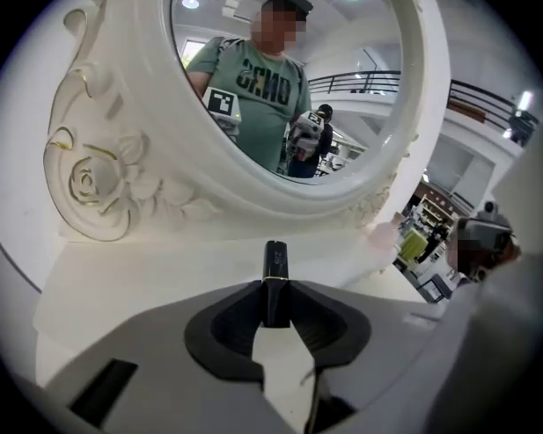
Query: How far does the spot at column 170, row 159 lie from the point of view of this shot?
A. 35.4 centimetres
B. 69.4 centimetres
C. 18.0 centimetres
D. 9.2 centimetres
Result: D
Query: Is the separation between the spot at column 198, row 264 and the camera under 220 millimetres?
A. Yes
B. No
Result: A
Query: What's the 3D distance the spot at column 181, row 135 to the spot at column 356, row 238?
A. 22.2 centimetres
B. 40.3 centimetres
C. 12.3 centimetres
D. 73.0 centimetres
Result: B
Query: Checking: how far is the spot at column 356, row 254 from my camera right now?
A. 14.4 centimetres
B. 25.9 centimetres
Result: B
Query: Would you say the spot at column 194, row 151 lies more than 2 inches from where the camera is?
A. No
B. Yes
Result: B
